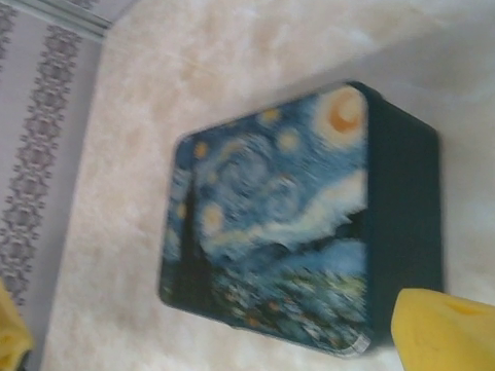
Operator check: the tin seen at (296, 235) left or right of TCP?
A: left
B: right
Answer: B
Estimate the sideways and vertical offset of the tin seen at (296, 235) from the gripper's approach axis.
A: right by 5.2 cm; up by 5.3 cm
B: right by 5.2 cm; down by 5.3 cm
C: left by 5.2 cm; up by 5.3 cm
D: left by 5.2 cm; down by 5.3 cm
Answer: B
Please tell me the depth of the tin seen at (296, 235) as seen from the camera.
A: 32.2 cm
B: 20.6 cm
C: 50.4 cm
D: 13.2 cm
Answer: B
